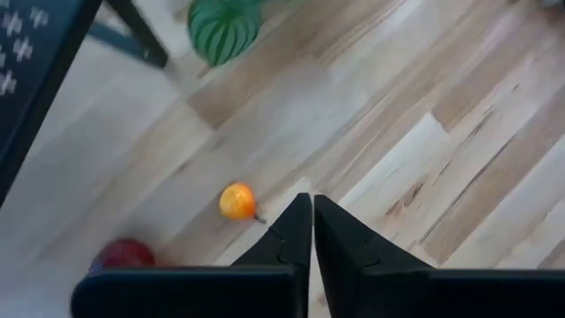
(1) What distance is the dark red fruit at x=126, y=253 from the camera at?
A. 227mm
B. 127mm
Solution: A.
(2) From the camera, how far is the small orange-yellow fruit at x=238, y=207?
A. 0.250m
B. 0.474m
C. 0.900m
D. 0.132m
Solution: A.
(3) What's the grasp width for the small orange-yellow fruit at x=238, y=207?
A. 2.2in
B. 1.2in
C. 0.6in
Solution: B.
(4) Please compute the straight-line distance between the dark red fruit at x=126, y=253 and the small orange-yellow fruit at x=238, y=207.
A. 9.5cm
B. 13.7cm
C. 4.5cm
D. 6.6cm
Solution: A.
